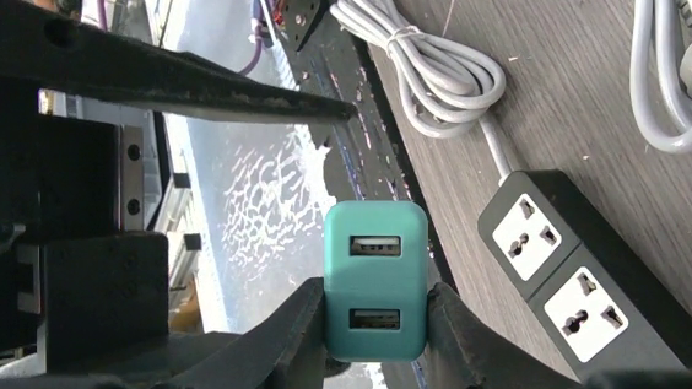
the plug at pixel (376, 230) len: 3.8 cm.
the plug at pixel (376, 230) measured width: 2.5 cm.
the plug at pixel (376, 230) camera distance: 12.8 cm.
